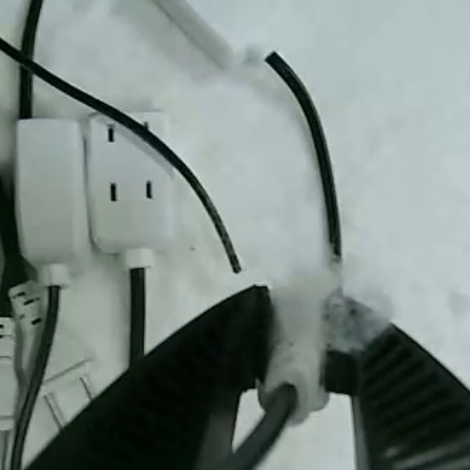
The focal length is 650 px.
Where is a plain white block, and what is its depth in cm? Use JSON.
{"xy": [51, 187], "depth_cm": 21.6}
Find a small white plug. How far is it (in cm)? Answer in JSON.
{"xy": [296, 349], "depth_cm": 12.0}
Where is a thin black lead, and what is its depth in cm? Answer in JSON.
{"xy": [322, 161], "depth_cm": 25.7}
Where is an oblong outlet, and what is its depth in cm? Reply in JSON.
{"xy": [131, 180], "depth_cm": 22.7}
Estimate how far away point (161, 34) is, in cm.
26.3
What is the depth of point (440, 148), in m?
0.269
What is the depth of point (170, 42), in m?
0.263
